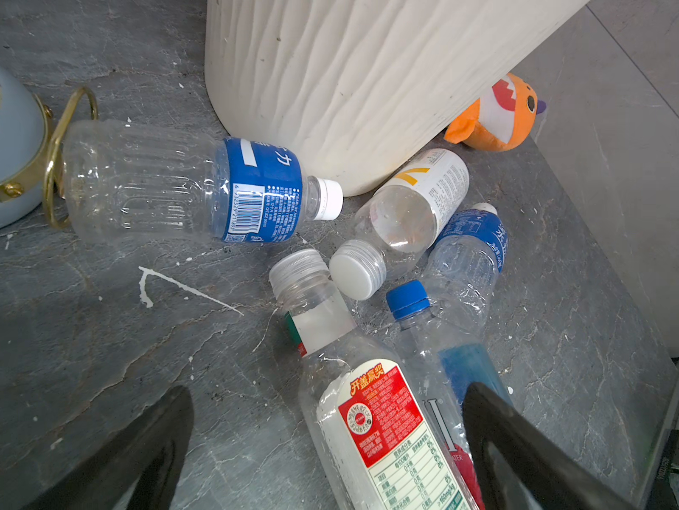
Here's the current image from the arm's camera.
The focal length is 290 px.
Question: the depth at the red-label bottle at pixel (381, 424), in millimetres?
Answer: 150 mm

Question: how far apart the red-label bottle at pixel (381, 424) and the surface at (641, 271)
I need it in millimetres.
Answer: 730 mm

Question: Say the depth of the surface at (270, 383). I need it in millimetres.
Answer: 189 mm

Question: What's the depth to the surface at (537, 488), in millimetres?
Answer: 68 mm

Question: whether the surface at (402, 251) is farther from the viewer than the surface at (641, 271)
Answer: nope

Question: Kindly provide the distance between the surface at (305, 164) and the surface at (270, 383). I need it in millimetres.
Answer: 155 mm

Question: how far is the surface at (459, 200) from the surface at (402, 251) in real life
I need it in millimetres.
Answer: 101 mm

